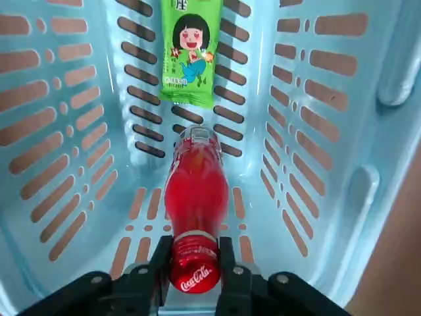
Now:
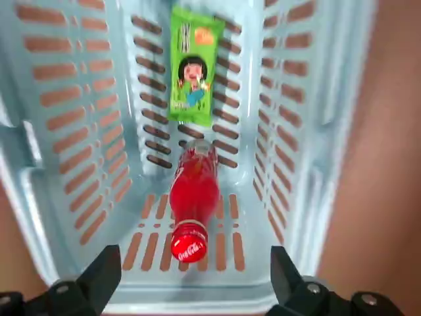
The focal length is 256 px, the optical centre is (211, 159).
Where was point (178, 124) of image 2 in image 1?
[172, 104]
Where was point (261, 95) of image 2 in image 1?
[276, 68]
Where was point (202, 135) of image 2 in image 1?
[201, 119]
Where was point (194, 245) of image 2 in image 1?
[202, 269]
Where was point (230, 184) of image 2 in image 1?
[234, 175]
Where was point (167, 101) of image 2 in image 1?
[158, 76]
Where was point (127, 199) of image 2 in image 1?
[112, 196]
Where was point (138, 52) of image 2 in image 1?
[120, 13]
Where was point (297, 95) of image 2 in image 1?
[340, 65]
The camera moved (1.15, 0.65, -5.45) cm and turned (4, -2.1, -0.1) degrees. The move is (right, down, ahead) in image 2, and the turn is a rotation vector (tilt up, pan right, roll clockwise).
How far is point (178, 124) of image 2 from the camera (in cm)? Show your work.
In image 1: (172, 104)
Lens distortion: small
With the camera's turn undone = (172, 104) rotated by (-4, 2.1, 0.1) degrees = (182, 123)
Parallax in x = 182 - 178 = 4 px, too small to triangulate
Depth ≈ 34.3 cm
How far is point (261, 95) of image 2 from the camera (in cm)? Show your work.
In image 1: (276, 68)
Lens distortion: small
With the camera's turn undone = (276, 68) rotated by (-4, 2.1, 0.1) degrees = (285, 87)
Parallax in x = 285 - 261 = 24 px
Pixels from centre = 285 - 211 = 74 px
Depth = (focal length × move right - pixels from centre × move ahead) / parallax = (256 × 1.15 - 74 × (-5.45)) / 24 = (294.4 - (-403.3)) / 24 = 697.7 / 24 = 29.1 cm
